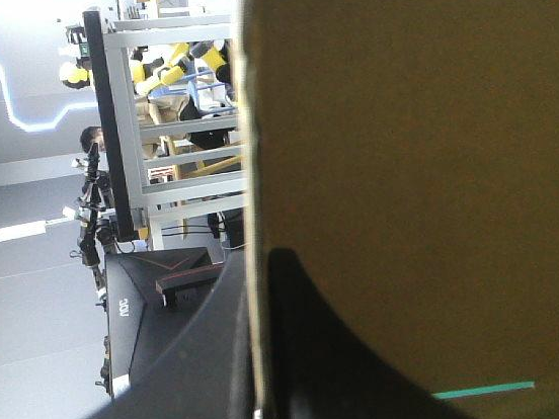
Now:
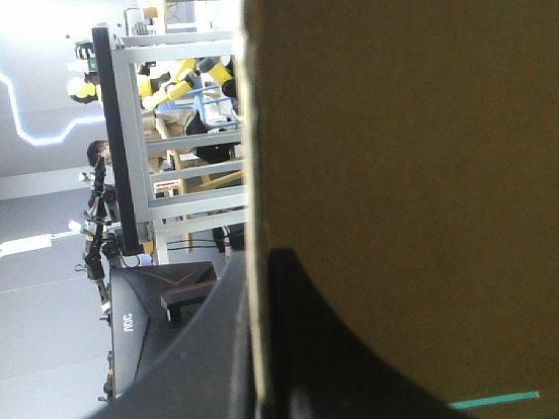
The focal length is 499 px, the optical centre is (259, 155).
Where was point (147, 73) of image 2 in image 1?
[139, 58]
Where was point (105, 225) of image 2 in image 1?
[100, 211]
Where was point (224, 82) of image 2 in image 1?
[218, 67]
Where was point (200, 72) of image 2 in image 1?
[193, 57]
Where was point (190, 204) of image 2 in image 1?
[185, 190]
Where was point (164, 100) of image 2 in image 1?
[157, 86]
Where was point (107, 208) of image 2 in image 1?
[101, 195]
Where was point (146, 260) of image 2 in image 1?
[141, 246]
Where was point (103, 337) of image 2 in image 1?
[99, 322]
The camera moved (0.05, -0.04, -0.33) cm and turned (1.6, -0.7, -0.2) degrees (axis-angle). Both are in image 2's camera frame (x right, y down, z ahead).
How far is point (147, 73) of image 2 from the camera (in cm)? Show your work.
Match in image 1: (139, 58)
Lens distortion: small
With the camera's turn undone = (139, 58) rotated by (-1.6, 0.7, 0.2) degrees = (146, 72)
Disparity in x = 146 - 147 = -1 px, too small to triangulate
Depth ≈ 318.4 cm
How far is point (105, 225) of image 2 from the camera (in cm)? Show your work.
Match in image 1: (100, 211)
Lens distortion: small
With the camera's turn undone = (100, 211) rotated by (-1.6, 0.7, 0.2) degrees = (106, 224)
Disparity in x = 106 - 105 = 1 px, too small to triangulate
Depth ≈ 183.9 cm
